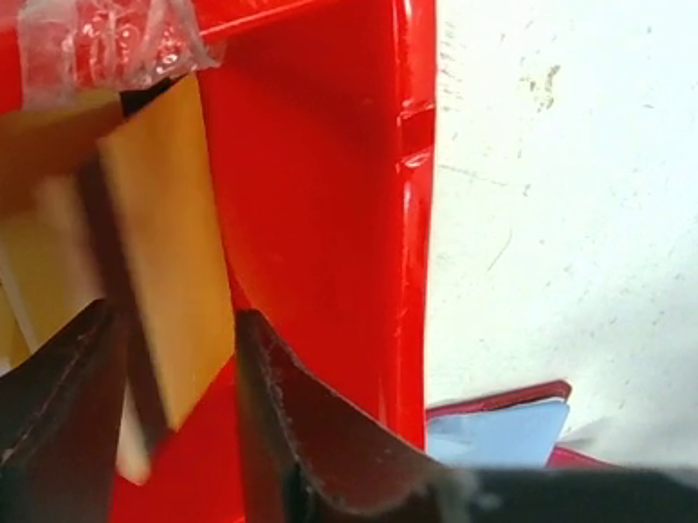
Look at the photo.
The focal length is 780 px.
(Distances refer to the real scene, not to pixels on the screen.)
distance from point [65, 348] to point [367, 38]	6.5 cm
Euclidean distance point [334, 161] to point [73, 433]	7.2 cm
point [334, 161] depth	14.4 cm
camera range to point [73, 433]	9.3 cm
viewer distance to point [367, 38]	11.9 cm
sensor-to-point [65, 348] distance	11.1 cm
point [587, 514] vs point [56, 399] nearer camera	point [587, 514]
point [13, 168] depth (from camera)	15.4 cm
